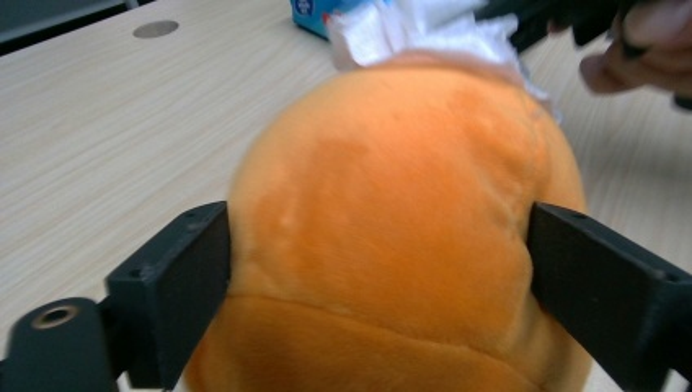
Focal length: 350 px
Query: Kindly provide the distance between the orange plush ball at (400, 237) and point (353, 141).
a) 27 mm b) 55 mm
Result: a
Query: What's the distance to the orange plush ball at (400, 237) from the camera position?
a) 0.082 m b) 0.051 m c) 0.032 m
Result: a
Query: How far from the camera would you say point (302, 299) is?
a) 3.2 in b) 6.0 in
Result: a
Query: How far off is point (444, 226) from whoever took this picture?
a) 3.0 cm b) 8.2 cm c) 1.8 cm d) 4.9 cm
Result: b
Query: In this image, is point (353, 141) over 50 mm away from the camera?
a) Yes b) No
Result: a
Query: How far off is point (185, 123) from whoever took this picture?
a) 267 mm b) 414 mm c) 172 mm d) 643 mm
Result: a
